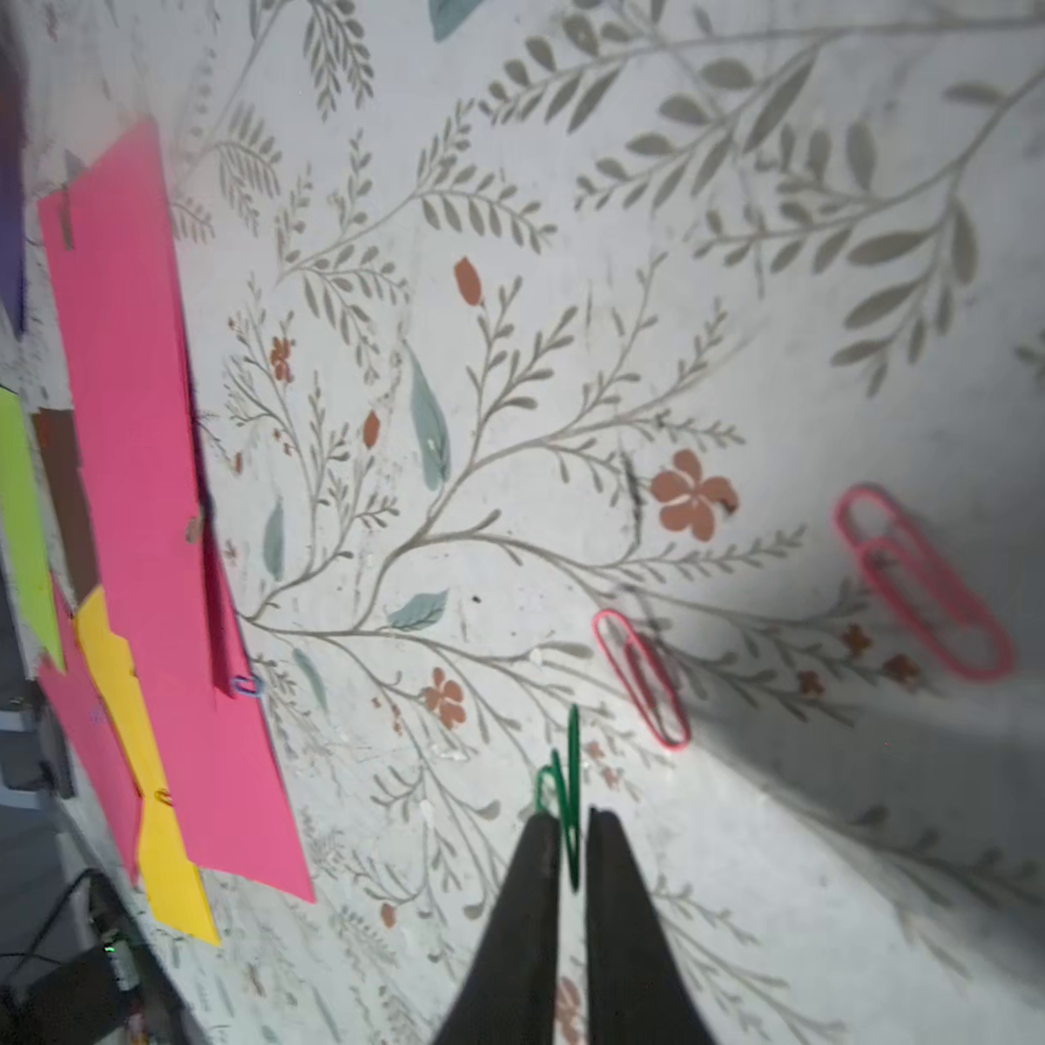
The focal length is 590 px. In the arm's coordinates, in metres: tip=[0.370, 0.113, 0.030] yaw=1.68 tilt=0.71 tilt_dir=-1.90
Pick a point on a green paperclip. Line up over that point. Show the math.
Green paperclip: pixel (568, 768)
Where the gripper would land: (655, 776)
Error right in the image ≈ -0.017 m
Error up in the image ≈ -0.003 m
Image right, in the arm's axes = (cos(yaw), sin(yaw)) = (cos(1.68), sin(1.68)) = (-0.109, 0.994)
Image up, in the arm's axes = (-sin(yaw), cos(yaw)) = (-0.994, -0.109)
Move = error right × image right + error up × image up = -0.017 × (-0.109, 0.994) + (-0.003) × (-0.994, -0.109) = (0.005, -0.017) m
Goal = tip + move = (0.370, 0.113) + (0.005, -0.017) = (0.375, 0.096) m
Distance to move = √(0.005² + (-0.017)²) = 0.018 m
Lined up before moving (within 0.02 m)? 0.018 < 0.02, so yes
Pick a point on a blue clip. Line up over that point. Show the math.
Blue clip: pixel (246, 684)
Where the gripper would land: (655, 776)
Error right in the image ≈ -0.186 m
Error up in the image ≈ -0.039 m (measured parallel to the ground, though from here the point appears above the landing spot)
Image right, in the arm's axes = (cos(yaw), sin(yaw)) = (cos(1.68), sin(1.68)) = (-0.109, 0.994)
Image up, in the arm's axes = (-sin(yaw), cos(yaw)) = (-0.994, -0.109)
Move = error right × image right + error up × image up = -0.186 × (-0.109, 0.994) + (-0.039) × (-0.994, -0.109) = (0.059, -0.181) m
Goal = tip + move = (0.370, 0.113) + (0.059, -0.181) = (0.429, -0.068) m
Distance to move = √(0.059² + (-0.181)²) = 0.190 m
Lined up before moving (within 0.02 m)? 0.190 ≥ 0.02, so no
